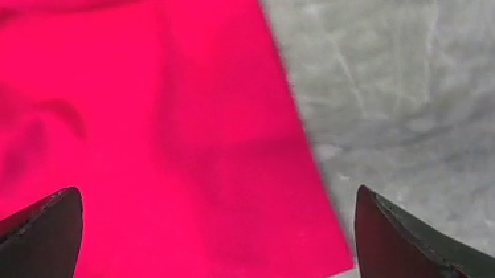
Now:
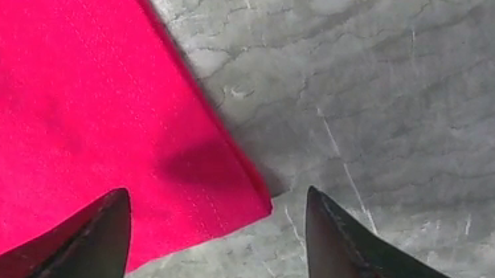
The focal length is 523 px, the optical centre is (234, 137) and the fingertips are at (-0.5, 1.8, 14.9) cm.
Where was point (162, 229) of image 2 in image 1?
[255, 274]
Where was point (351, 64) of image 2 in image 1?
[426, 167]
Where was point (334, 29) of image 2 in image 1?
[419, 143]
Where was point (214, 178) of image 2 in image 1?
[313, 235]
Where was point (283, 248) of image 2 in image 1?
out of view
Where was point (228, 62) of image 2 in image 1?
[342, 154]
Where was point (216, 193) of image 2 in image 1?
[308, 246]
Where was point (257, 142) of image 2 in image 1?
[351, 213]
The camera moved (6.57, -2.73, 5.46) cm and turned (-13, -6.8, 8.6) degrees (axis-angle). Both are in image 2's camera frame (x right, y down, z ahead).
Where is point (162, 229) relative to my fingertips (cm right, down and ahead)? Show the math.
Match in image 1: (255, 274)
Lens distortion: small
With the camera's turn undone = (255, 274) rotated by (13, 6.8, -8.6) degrees = (327, 144)
Disparity in x = 327 - 162 = 165 px
Pixels from centre = 327 - 234 = 93 px
Depth = (focal length · move right - pixels from centre · move ahead) / disparity = (523 · 6.57 - 93 · 5.46) / 165 = (3436.11 - 507.78) / 165 = 2928.33 / 165 = 17.7 cm
Right of the camera = (x - centre x) · depth / focal length = (162 - 234) · 17.7 / 523 = -2.4 cm
Down from the camera = (y - centre y) · depth / focal length = (229 - 137) · 17.7 / 523 = 3.1 cm
From the fingertips = (right, down, depth) - fingertips = (-2.4, 3.1, 17.7) - (-0.5, 1.8, 14.9) = (-1.9, 1.3, 2.8) cm
Is that point where the fingertips would close? no
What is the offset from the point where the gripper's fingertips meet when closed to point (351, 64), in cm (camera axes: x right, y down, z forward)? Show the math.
Match in image 1: (426, 167)
Lens distortion: small
With the camera's turn undone = (426, 167) rotated by (13, 6.8, -8.6) degrees = (498, 10)
Disparity in x = 498 - 351 = 147 px
Pixels from centre = 498 - 234 = 264 px
Depth = (focal length · move right - pixels from centre · move ahead) / disparity = (523 · 6.57 - 264 · 5.46) / 147 = (3436.11 - 1441.44) / 147 = 1994.67 / 147 = 13.6 cm
Right of the camera = (x - centre x) · depth / focal length = (351 - 234) · 13.6 / 523 = 3.0 cm
Down from the camera = (y - centre y) · depth / focal length = (64 - 137) · 13.6 / 523 = -1.9 cm
From the fingertips = (right, down, depth) - fingertips = (3.0, -1.9, 13.6) - (-0.5, 1.8, 14.9) = (3.5, -3.7, -1.3) cm
Is that point where the fingertips would close? no
